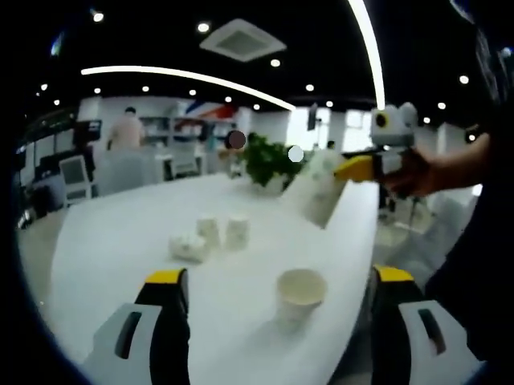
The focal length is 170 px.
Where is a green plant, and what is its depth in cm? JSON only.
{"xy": [268, 160], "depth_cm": 78.8}
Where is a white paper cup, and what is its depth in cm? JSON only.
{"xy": [300, 286], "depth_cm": 21.7}
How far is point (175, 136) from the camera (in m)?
4.270
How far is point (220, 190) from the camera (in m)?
0.934
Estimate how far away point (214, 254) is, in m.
0.398
